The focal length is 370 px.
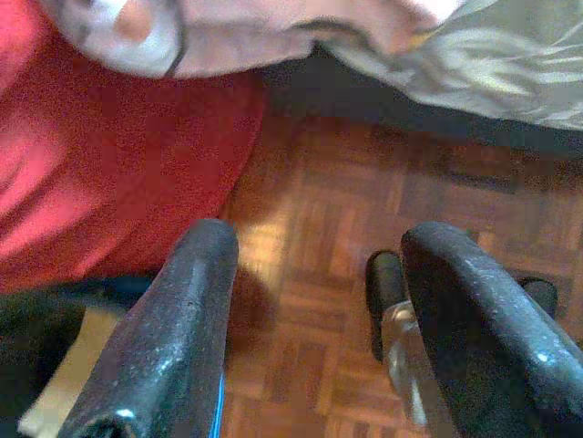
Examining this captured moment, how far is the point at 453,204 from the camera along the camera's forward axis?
2.146 feet

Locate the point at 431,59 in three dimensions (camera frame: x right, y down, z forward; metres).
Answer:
(0.145, -0.163, 0.373)

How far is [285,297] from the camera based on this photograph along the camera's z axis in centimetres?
67.9

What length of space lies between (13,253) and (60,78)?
6.00 inches

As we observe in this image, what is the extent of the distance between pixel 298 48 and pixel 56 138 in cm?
22.7

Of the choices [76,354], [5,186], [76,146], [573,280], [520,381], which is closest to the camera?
[520,381]

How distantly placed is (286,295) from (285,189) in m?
0.197

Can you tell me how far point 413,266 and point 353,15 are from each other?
0.250 m

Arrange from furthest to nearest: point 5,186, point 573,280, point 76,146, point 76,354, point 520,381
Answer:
1. point 573,280
2. point 76,354
3. point 76,146
4. point 5,186
5. point 520,381

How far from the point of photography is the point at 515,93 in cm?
38.6

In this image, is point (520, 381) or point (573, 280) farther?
point (573, 280)

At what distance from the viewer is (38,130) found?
10.99 inches

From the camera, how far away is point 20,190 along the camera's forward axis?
0.928 ft

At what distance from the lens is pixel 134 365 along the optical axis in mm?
54

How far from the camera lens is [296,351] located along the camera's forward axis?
67.5cm

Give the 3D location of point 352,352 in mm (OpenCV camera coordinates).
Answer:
(112, 245, 663)

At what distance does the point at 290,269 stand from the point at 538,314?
2.048 feet

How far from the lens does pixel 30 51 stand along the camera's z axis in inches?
9.52

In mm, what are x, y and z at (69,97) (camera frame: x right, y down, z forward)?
(-179, -98, 294)

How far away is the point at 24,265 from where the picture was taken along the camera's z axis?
0.334 metres

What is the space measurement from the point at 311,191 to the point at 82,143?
41.9cm

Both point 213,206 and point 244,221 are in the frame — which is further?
point 244,221

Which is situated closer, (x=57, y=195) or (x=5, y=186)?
(x=5, y=186)
